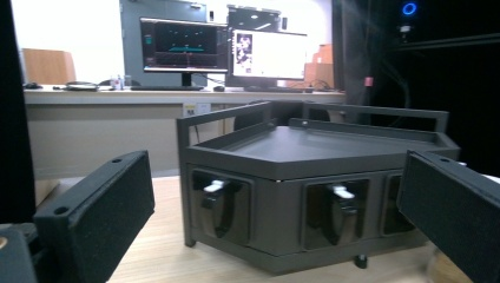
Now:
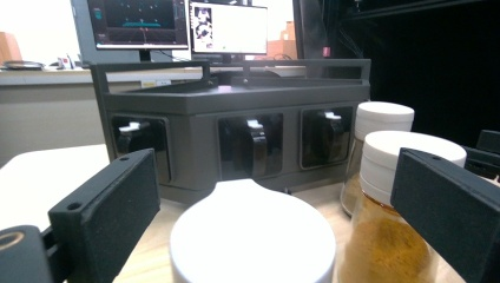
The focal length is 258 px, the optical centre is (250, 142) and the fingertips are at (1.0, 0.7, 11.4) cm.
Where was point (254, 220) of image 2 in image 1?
out of view
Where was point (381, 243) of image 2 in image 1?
out of view
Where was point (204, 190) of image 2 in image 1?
[283, 256]
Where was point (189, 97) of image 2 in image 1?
[279, 163]
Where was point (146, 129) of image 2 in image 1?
[227, 186]
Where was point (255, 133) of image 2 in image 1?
[345, 204]
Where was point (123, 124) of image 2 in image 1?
[207, 182]
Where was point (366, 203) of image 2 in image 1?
out of view
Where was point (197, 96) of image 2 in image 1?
[287, 161]
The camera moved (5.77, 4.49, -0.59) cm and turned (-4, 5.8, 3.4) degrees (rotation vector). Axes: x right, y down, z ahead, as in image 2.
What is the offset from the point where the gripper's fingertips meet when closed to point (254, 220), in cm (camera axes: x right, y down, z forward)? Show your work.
In image 1: out of view, so can't triangulate
Depth by eye: about 8.6 cm
Right of the camera = (x - centre x) * depth / focal length = (254 - 250) * 8.6 / 258 = 0.1 cm
Down from the camera = (y - centre y) * depth / focal length = (220 - 142) * 8.6 / 258 = 2.6 cm
Offset = (right, down, depth) - fingertips = (0.1, 2.6, 8.6) - (1.0, 0.7, 11.4) = (-0.9, 1.9, -2.8) cm
If I closed now, would that point be between the fingertips? maybe
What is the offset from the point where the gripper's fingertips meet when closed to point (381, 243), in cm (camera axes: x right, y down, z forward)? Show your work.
In image 1: out of view, so can't triangulate
Depth by eye: about 14.8 cm
Right of the camera = (x - centre x) * depth / focal length = (381 - 250) * 14.8 / 258 = 7.5 cm
Down from the camera = (y - centre y) * depth / focal length = (243 - 142) * 14.8 / 258 = 5.8 cm
Offset = (right, down, depth) - fingertips = (7.5, 5.8, 14.8) - (1.0, 0.7, 11.4) = (6.5, 5.1, 3.4) cm
If I closed now, would that point be between the fingertips? no
